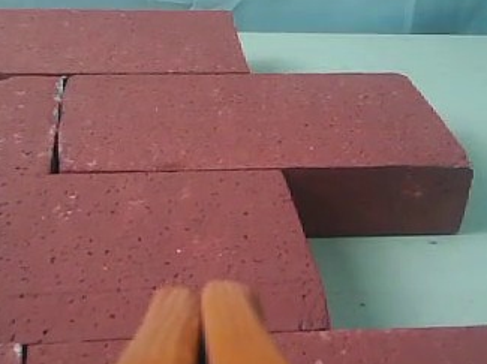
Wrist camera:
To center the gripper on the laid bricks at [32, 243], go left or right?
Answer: Left.
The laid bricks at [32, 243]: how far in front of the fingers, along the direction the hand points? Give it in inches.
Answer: 8.1 in.
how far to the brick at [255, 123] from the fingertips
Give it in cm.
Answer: 33.3 cm.
